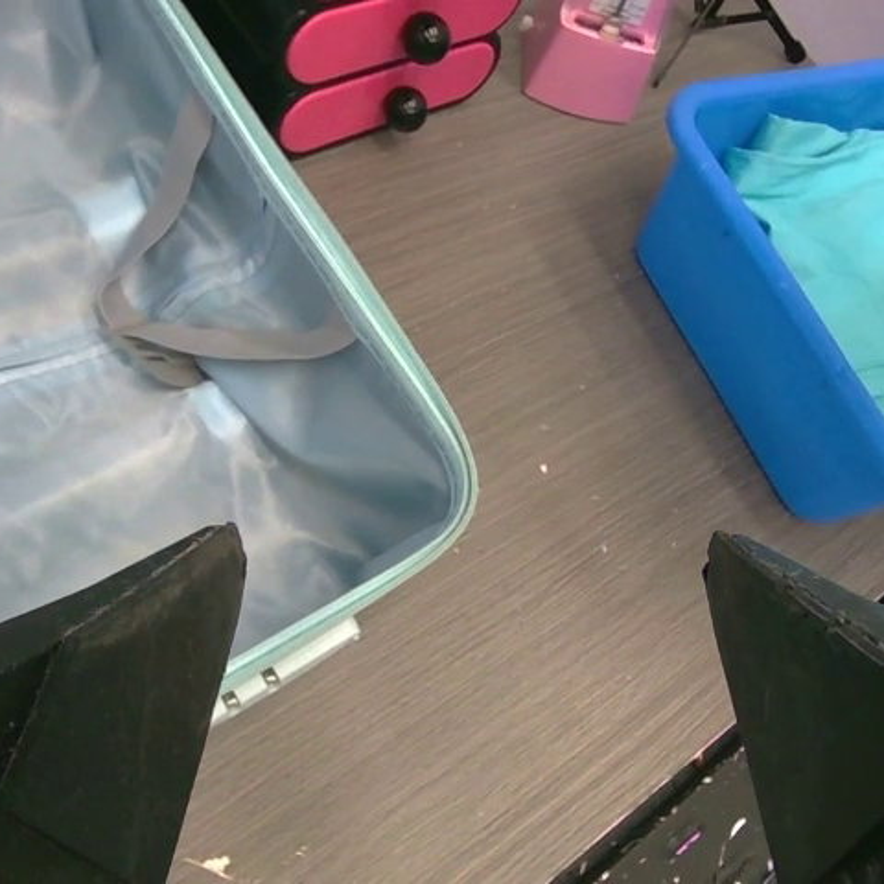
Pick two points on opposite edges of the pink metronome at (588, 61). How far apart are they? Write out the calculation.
Real size ≈ 9.9 cm
Endpoints: (523, 61), (652, 61)
Size in pixels = 652 − 523 = 129 px
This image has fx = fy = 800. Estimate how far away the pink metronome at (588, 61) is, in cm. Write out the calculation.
Depth = focal length × real size ÷ size in pixels = 800 × 9.9 ÷ 129 = 61.4 cm
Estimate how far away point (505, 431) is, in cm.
50.4
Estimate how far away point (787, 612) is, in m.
0.11
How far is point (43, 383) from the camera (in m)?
0.42
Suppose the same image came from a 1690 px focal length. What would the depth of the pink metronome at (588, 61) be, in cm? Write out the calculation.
Depth = focal length × real size ÷ size in pixels = 1690 × 9.9 ÷ 129 = 129.7 cm
